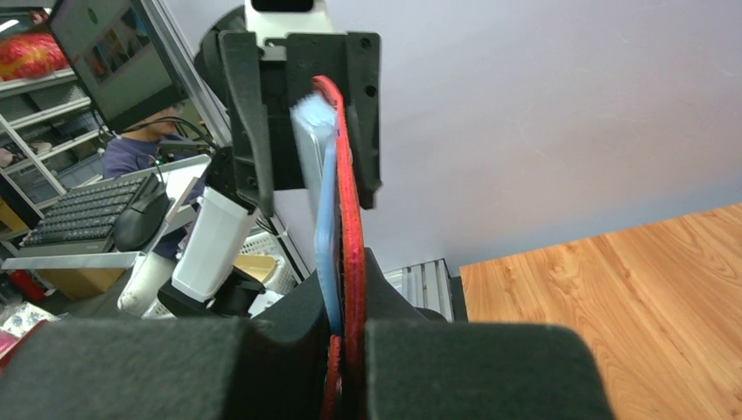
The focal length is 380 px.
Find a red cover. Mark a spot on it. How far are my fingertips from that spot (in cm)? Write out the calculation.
Where the fingertips would meet: at (352, 257), depth ≈ 14.9 cm
Red cover: at (31, 57), depth ≈ 334.7 cm
Forward = object depth − fingertip depth = 334.7 − 14.9 = 319.8 cm
Right of the fingertips ≈ -300.1 cm
Down from the fingertips ≈ -136.9 cm
Straight-line distance = √(forward² + right² + down²) = √(319.8² + (-300.1)² + (-136.9)²) = 459.4 cm
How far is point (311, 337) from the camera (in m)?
0.06
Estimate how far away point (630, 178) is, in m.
0.66
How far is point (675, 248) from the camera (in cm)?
59.3
